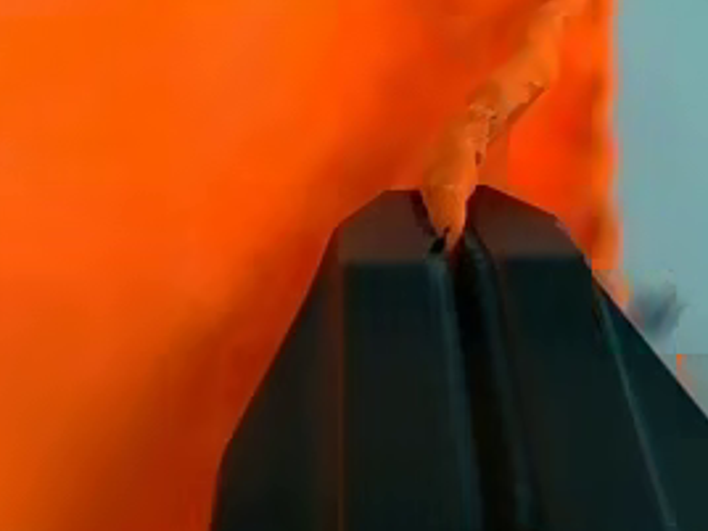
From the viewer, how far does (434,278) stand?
75 millimetres

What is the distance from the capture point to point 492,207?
87mm

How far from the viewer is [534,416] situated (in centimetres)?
6.5

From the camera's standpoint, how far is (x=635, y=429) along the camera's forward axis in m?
0.065

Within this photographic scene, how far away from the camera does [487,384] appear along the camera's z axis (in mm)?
69

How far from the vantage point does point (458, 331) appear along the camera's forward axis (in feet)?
0.239

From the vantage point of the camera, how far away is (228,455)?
0.066 m
